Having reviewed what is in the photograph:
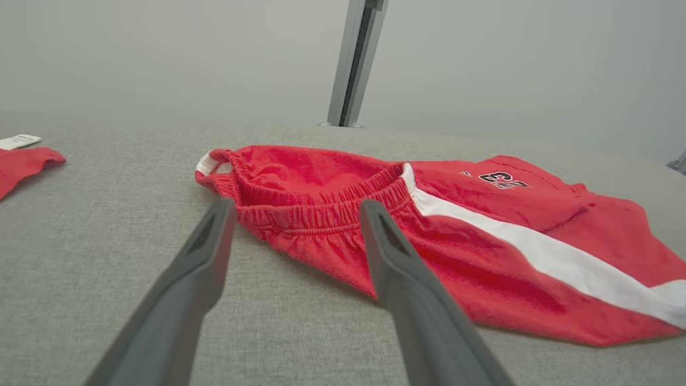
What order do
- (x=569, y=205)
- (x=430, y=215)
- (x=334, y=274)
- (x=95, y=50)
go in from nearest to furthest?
(x=334, y=274) → (x=430, y=215) → (x=569, y=205) → (x=95, y=50)

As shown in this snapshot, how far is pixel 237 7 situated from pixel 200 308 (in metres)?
0.60

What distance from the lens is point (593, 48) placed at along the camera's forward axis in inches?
29.37

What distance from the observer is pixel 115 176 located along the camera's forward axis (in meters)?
0.24

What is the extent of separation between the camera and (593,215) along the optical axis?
0.28m

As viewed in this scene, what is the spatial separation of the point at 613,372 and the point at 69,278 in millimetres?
307

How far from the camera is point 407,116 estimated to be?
75.8 cm

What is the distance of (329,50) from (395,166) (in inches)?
18.07

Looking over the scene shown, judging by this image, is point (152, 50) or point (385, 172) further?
point (152, 50)

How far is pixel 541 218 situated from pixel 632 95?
2.741ft

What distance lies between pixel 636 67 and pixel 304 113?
772mm

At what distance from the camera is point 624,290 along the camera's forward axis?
21.7cm

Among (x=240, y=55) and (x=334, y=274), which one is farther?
(x=240, y=55)

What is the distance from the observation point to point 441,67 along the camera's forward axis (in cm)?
70.5

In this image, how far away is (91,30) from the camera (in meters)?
0.51

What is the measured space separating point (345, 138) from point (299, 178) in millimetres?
141

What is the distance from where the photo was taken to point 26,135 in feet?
0.89

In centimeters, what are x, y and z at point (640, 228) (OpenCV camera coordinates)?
(23.0, 2.7, 27.2)

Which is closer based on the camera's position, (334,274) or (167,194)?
(334,274)

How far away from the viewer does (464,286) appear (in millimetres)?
211

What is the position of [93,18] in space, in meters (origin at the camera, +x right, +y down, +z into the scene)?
(-0.417, -0.293, 0.501)

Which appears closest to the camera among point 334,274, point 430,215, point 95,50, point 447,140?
point 334,274

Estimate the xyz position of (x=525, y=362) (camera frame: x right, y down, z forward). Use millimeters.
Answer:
(99, 92, 189)
